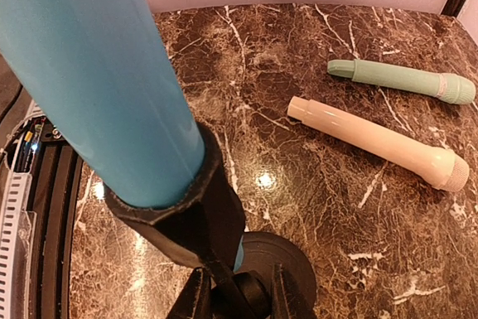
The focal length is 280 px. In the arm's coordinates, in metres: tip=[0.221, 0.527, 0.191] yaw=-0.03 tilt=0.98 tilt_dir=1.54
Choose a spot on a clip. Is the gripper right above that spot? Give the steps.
Clip: pixel (190, 210)
Going straight down, the gripper lands at: (241, 285)
Gap right in the picture ≈ -0.014 m
Gap up in the picture ≈ 0.018 m
Picture right, in the arm's axes = (cos(yaw), sin(yaw)) = (cos(-0.03), sin(-0.03)) = (1.000, -0.030)
Picture up, in the arm's axes = (-sin(yaw), cos(yaw)) = (0.030, 1.000)
Move = gap right × picture right + gap up × picture up = -0.014 × (1.000, -0.030) + 0.018 × (0.030, 1.000) = (-0.013, 0.018) m
Goal = tip + move = (0.221, 0.527) + (-0.013, 0.018) = (0.208, 0.545) m
Distance to move = √((-0.013)² + 0.018²) = 0.022 m
Lined up (within 0.02 m)? 0.022 ≥ 0.02, so no
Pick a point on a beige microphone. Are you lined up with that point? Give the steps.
Beige microphone: pixel (372, 142)
Going straight down, the gripper lands at: (241, 285)
Gap right in the picture ≈ 0.148 m
Gap up in the picture ≈ 0.141 m
Picture right, in the arm's axes = (cos(yaw), sin(yaw)) = (cos(-0.03), sin(-0.03)) = (1.000, -0.030)
Picture up, in the arm's axes = (-sin(yaw), cos(yaw)) = (0.030, 1.000)
Move = gap right × picture right + gap up × picture up = 0.148 × (1.000, -0.030) + 0.141 × (0.030, 1.000) = (0.152, 0.137) m
Goal = tip + move = (0.221, 0.527) + (0.152, 0.137) = (0.373, 0.664) m
Distance to move = √(0.152² + 0.137²) = 0.205 m
Lined up (within 0.02 m)? 0.205 ≥ 0.02, so no
